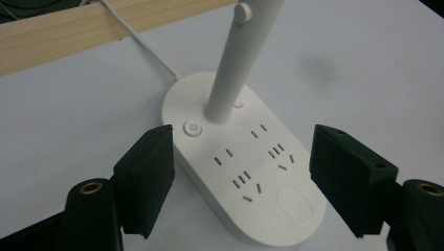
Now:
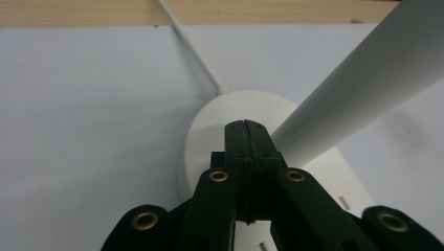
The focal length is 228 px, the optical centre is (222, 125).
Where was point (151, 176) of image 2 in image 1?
hidden
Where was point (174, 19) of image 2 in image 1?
[131, 30]
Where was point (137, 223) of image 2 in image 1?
on the gripper
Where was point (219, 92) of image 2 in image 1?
[176, 79]
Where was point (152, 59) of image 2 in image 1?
[125, 66]
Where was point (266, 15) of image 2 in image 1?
[204, 0]
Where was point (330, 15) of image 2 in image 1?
out of view
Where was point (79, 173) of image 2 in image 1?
[104, 150]
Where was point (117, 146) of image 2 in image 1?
[122, 130]
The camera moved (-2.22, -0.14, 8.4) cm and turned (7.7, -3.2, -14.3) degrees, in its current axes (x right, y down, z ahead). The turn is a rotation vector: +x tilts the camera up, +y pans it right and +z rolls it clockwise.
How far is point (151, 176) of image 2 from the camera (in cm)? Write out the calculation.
Same point in image 1: hidden, so can't triangulate
Depth ≈ 13.4 cm
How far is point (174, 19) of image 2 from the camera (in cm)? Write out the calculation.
Same point in image 1: (131, 30)
Lens distortion: small
Corrected for the turn = (131, 30) rotated by (-7.7, 3.2, 14.3) degrees = (170, 49)
Shift in y = 49 − 19 = 30 px
Pixels from centre = 49 − 125 = -76 px
Depth = (focal length × move down − pixels from centre × move ahead) ÷ shift = (228 × (-0.14) − (-76) × 8.4) ÷ 30 = (-31.92 − (-638.4)) ÷ 30 = 606.48 ÷ 30 = 20.2 cm
